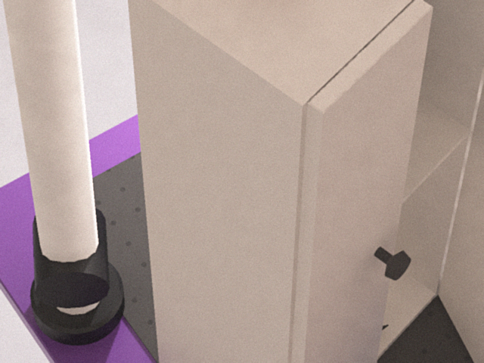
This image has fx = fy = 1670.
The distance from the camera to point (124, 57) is 2.95 meters.
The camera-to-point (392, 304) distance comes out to 1.78 meters.
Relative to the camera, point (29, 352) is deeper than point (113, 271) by 0.87 meters.
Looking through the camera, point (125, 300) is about 1.79 meters away.
